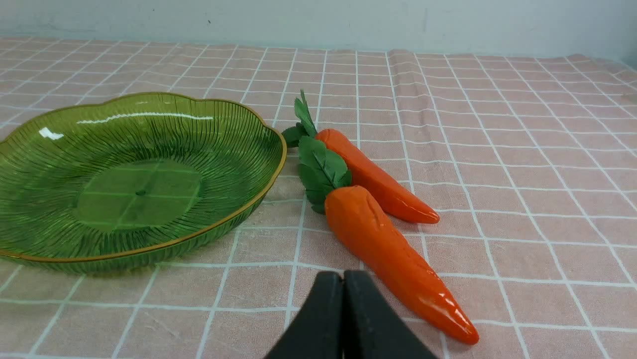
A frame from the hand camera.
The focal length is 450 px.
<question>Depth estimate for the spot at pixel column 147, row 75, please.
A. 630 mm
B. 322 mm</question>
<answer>A. 630 mm</answer>
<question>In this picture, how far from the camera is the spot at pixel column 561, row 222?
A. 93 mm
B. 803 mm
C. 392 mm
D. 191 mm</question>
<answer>C. 392 mm</answer>
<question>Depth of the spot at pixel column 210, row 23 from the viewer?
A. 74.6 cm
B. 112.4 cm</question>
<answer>A. 74.6 cm</answer>
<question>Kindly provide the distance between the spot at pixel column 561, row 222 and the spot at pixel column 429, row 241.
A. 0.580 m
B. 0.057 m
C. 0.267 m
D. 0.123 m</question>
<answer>D. 0.123 m</answer>
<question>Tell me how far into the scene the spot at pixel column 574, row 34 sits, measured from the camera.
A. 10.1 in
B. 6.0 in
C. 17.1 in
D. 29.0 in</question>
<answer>D. 29.0 in</answer>
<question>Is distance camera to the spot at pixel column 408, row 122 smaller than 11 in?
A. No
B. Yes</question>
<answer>A. No</answer>
